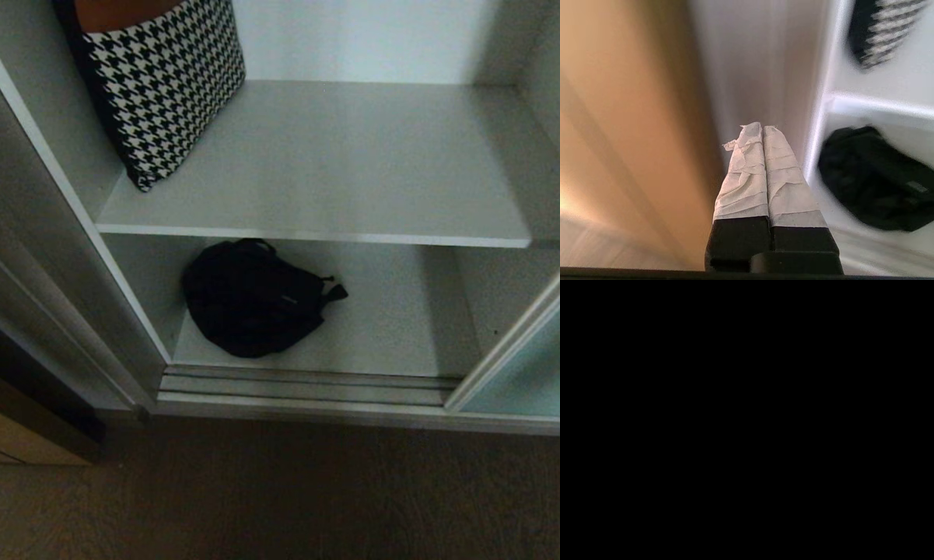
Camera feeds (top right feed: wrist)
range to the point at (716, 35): 0.34 m
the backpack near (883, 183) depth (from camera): 0.73 m
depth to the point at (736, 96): 0.40 m
